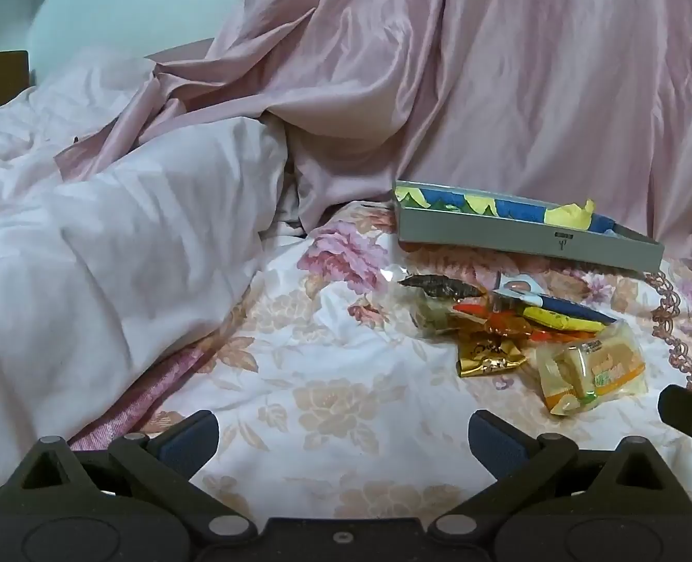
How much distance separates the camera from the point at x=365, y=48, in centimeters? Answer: 55.8 cm
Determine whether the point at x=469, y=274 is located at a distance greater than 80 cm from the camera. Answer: no
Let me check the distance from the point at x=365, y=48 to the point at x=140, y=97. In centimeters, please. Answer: 35.8 cm
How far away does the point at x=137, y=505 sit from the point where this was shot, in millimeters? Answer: 55 mm
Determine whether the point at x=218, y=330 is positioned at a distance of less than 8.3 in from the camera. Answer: no
